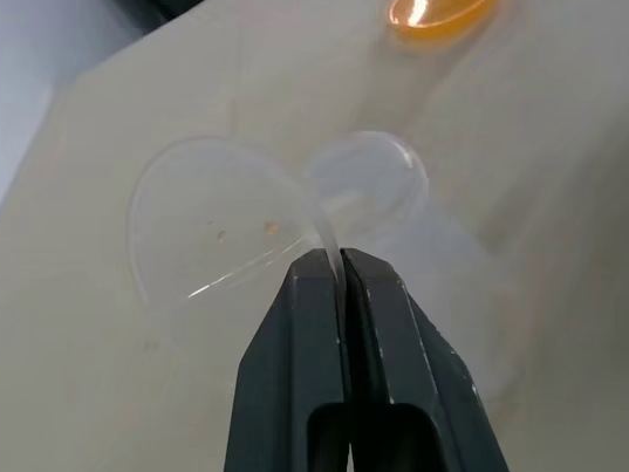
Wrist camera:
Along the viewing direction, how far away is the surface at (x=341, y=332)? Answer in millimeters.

70 mm

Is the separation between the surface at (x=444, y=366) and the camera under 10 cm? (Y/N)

Y

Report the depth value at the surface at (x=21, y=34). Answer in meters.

0.808 m

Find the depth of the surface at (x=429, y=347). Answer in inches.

2.6 in

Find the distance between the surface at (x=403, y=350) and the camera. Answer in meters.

0.065 m

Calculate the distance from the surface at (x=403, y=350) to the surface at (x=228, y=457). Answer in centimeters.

2.7 cm

